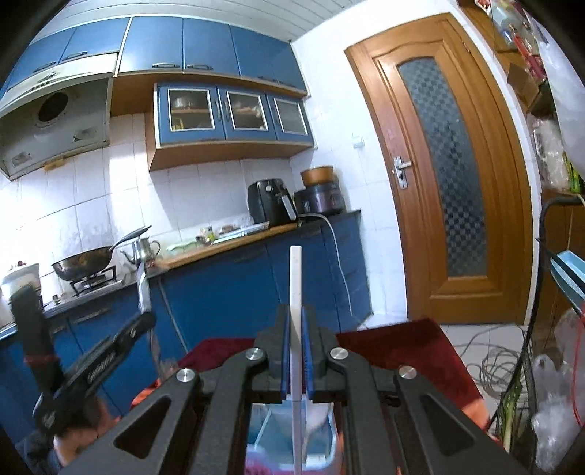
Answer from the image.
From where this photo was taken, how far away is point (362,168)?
1.321 m
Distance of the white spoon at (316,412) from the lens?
0.157 m
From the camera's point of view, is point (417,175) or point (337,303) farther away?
point (337,303)
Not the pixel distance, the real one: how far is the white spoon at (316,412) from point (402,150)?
1.257 m
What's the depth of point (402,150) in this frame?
1.028 m
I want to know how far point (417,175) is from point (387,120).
0.353 m
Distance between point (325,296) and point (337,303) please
0.124 m
